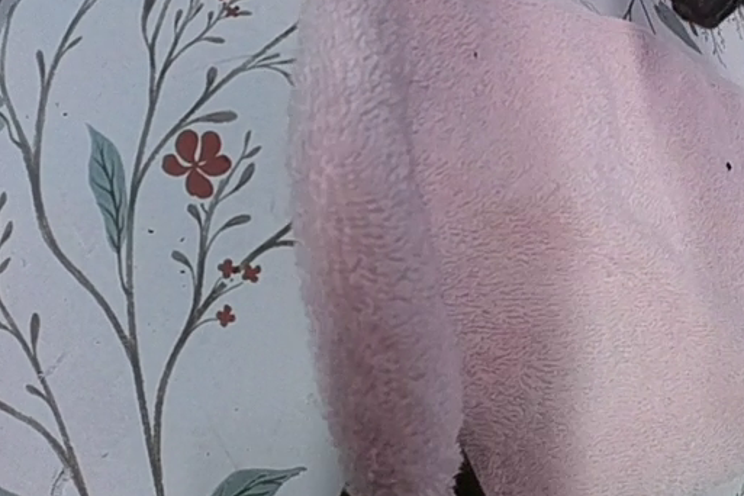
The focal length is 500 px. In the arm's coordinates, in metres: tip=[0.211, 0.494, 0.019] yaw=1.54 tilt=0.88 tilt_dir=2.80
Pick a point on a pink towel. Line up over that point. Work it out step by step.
Pink towel: at (582, 255)
Going straight down, the gripper lands at: (397, 435)
Error right in the picture ~ 0.051 m
Error up in the picture ~ 0.044 m
Picture right, in the arm's axes = (cos(yaw), sin(yaw)) = (cos(1.54), sin(1.54)) = (0.031, 1.000)
Picture up, in the arm's axes = (-sin(yaw), cos(yaw)) = (-1.000, 0.031)
Move = error right * picture right + error up * picture up = 0.051 * (0.031, 1.000) + 0.044 * (-1.000, 0.031) = (-0.042, 0.052) m
New position = tip + move = (0.211, 0.494) + (-0.042, 0.052) = (0.169, 0.546) m
Length of the move = sqrt((-0.042)**2 + 0.052**2) = 0.067 m
Lined up before moving (within 0.02 m)? 0.067 >= 0.02, so no
